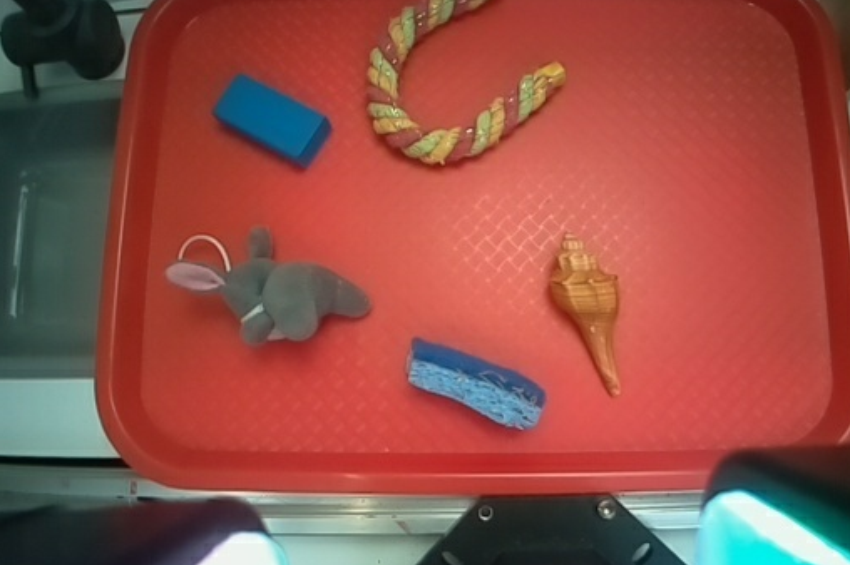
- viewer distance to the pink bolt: Not found
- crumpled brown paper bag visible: No
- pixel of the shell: (588, 308)
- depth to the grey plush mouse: 26.0cm
